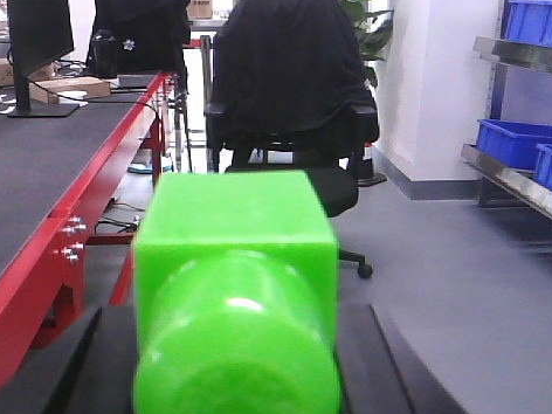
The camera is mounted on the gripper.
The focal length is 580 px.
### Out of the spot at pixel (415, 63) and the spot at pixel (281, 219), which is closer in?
The spot at pixel (281, 219).

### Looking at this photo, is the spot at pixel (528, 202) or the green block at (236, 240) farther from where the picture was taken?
The spot at pixel (528, 202).

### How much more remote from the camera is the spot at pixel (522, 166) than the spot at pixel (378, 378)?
2.57 metres.

